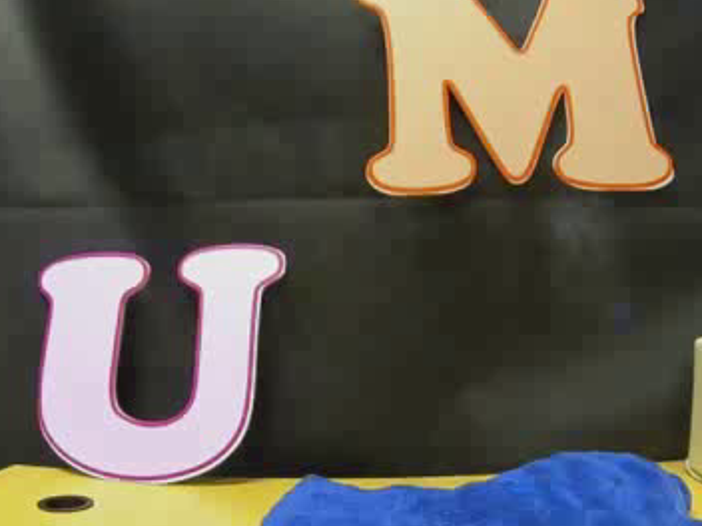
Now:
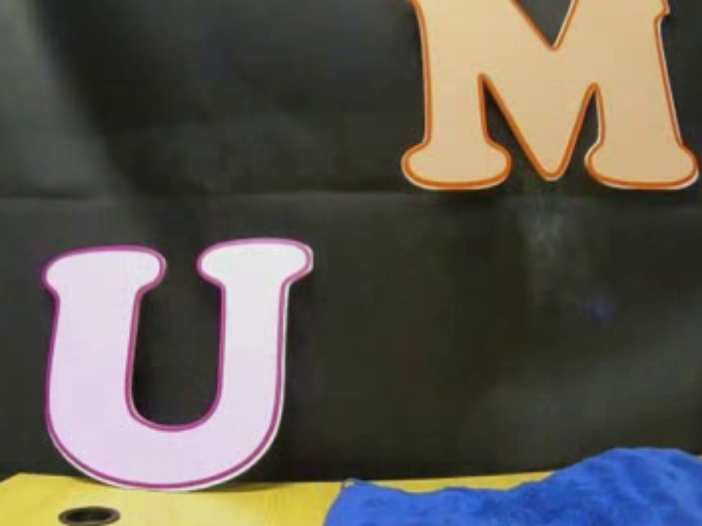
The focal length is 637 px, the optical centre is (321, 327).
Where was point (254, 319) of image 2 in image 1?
[229, 322]
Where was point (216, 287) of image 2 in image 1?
[194, 292]
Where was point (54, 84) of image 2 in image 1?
[47, 100]
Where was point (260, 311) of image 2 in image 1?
[235, 314]
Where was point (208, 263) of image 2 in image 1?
[188, 269]
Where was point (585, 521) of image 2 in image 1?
[512, 522]
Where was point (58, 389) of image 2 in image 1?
[50, 387]
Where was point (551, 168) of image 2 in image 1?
[517, 171]
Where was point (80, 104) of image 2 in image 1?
[71, 119]
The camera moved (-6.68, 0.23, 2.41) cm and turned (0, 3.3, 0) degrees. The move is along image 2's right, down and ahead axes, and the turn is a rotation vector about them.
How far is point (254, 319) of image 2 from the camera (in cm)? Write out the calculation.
Match in image 1: (229, 322)
Lens distortion: small
Corrected for the turn = (229, 322) rotated by (0, -3.3, 0) degrees = (191, 322)
Parallax in x = 191 − 254 = -63 px
Pixels from centre = 191 − 321 = -130 px
Depth = (focal length × move right − pixels from centre × move ahead) ÷ parallax = (637 × (-6.68) − (-130) × 2.41) ÷ (-63) = (-4255.16 − (-313.3)) ÷ (-63) = -3941.86 ÷ (-63) = 62.6 cm
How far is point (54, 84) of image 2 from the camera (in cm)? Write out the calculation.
Match in image 1: (47, 100)
Lens distortion: too large to triangulate
Depth by eye ≈ 64.2 cm
